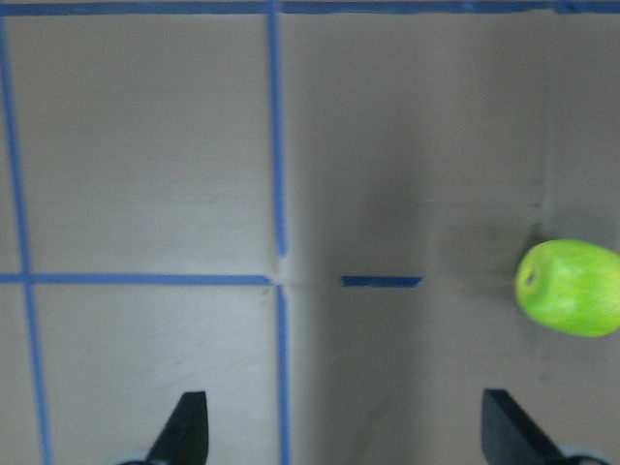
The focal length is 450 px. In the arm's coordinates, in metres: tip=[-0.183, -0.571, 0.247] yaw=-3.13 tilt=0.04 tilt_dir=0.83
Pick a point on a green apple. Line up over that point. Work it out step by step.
Green apple: pixel (567, 283)
Going straight down, the gripper lands at: (333, 261)
Error right in the picture ~ 0.175 m
Error up in the picture ~ -0.005 m
Picture right, in the arm's axes = (cos(yaw), sin(yaw)) = (cos(-3.13), sin(-3.13)) = (-1.000, -0.012)
Picture up, in the arm's axes = (-sin(yaw), cos(yaw)) = (0.012, -1.000)
Move = error right * picture right + error up * picture up = 0.175 * (-1.000, -0.012) + (-0.005) * (0.012, -1.000) = (-0.175, 0.003) m
Target = tip + move = (-0.183, -0.571) + (-0.175, 0.003) = (-0.358, -0.568) m
Distance to move = sqrt((-0.175)**2 + 0.003**2) = 0.175 m
Lined up to begin with (within 0.02 m)? 0.175 >= 0.02, so no
